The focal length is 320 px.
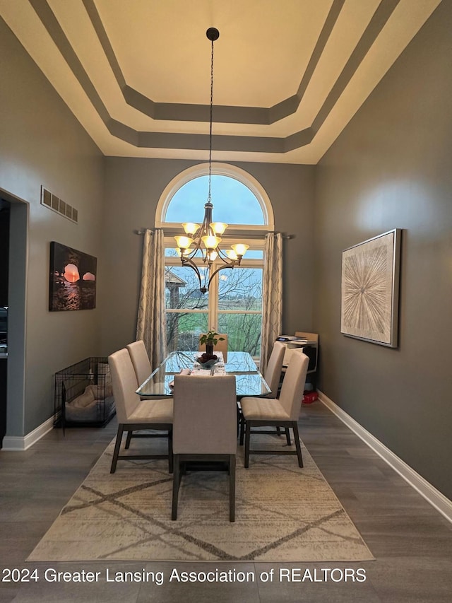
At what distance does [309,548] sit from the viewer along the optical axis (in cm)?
180

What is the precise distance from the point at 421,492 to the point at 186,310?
3.73 m

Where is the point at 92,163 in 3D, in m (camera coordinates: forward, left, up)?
(4.41, 1.85, 1.90)

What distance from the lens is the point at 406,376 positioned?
2584mm

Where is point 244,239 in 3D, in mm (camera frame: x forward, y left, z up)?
(5086, -298, 989)

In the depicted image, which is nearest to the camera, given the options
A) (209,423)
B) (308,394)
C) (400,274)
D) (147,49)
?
(209,423)

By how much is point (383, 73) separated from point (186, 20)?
1.89 metres

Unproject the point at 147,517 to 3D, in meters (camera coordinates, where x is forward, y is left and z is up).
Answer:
(2.03, 0.50, -1.37)

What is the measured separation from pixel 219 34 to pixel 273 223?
252 cm

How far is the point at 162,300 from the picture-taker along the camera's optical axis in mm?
4844

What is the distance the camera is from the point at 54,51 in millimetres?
2814

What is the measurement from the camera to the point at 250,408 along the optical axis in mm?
2734

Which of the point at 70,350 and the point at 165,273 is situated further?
the point at 165,273

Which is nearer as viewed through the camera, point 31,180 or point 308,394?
point 31,180

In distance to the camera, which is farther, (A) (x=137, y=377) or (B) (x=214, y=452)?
(A) (x=137, y=377)

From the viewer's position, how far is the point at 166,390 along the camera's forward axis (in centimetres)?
241

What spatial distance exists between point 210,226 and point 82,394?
8.31 feet

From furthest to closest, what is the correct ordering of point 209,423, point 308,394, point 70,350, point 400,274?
1. point 308,394
2. point 70,350
3. point 400,274
4. point 209,423

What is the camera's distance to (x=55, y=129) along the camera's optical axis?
3340 millimetres

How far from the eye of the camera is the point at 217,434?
201 cm

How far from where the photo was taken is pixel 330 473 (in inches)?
102

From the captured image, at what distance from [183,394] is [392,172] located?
259 cm

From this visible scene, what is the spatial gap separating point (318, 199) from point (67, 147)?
3457mm
